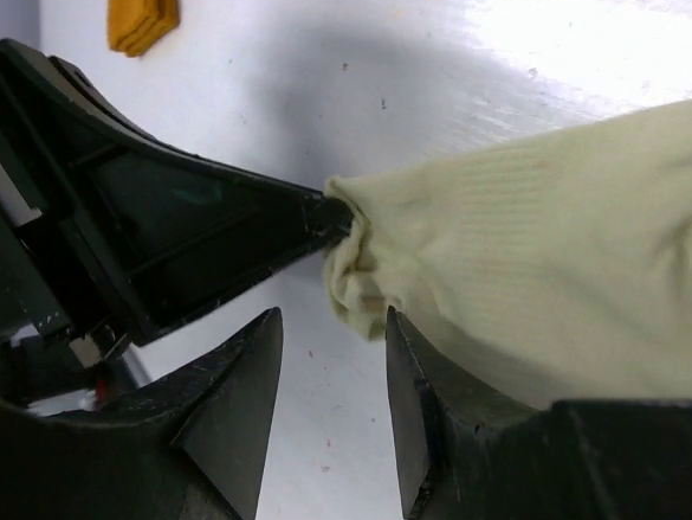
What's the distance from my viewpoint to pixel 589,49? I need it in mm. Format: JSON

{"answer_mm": 117}

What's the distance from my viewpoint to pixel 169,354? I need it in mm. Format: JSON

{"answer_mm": 350}

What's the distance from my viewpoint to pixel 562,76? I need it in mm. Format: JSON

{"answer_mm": 122}

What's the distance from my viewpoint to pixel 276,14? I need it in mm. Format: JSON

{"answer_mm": 208}

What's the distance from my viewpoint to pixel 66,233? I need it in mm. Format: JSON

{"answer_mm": 143}

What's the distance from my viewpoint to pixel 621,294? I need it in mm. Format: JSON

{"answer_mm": 114}

